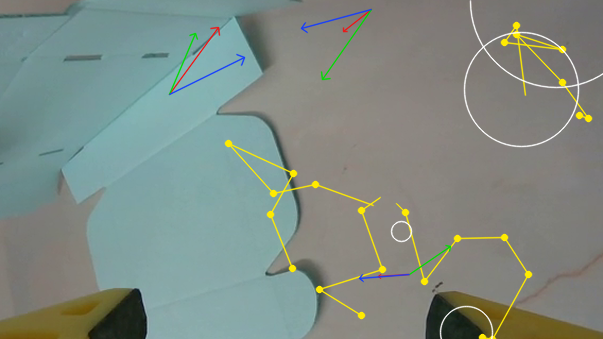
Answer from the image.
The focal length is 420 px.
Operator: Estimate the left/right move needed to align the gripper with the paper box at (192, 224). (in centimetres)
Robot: 6.0 centimeters left
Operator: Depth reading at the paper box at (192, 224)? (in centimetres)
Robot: 27.4 centimeters
